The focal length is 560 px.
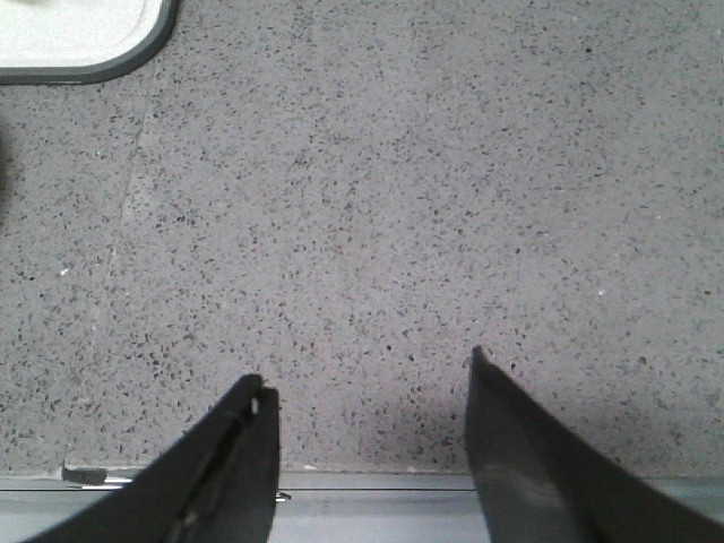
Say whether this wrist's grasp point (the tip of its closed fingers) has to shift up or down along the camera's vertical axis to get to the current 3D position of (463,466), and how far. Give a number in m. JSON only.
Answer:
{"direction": "down", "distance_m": 0.047}

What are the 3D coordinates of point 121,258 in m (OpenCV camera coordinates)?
(-0.109, 0.000, 0.257)

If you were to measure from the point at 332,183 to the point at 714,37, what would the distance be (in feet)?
0.739

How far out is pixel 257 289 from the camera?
0.248 metres

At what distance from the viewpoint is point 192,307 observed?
24.5 cm

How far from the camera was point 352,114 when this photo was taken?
289 mm

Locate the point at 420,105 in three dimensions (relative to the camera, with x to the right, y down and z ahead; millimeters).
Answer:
(32, -79, 290)

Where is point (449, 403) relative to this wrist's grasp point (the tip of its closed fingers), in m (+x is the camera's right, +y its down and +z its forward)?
(0.034, 0.026, 0.107)

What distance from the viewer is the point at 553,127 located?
11.08 inches

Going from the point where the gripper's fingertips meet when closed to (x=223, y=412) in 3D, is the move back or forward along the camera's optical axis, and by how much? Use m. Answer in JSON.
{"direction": "back", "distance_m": 0.022}

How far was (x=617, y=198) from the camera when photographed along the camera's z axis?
0.263 m

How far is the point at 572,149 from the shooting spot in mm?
275

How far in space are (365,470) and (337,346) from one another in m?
0.050

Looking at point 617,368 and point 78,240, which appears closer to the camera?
point 617,368

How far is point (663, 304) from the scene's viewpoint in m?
0.239

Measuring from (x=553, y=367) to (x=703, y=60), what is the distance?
0.638ft

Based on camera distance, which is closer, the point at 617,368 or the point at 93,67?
the point at 617,368

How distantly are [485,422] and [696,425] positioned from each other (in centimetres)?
16.2

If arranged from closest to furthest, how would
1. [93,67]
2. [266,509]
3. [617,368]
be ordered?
[266,509], [617,368], [93,67]

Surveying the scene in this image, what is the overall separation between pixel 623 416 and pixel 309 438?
0.404 ft

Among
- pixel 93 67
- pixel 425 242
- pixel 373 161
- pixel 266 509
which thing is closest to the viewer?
pixel 266 509

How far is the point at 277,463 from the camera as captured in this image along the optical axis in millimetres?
115

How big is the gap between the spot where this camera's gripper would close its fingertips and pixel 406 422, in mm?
111

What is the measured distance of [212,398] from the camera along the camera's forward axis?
22.7 cm

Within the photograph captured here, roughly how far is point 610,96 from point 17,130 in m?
0.307

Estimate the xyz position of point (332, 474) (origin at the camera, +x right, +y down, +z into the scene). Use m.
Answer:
(-0.010, 0.083, 0.214)

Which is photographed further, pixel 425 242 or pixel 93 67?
pixel 93 67
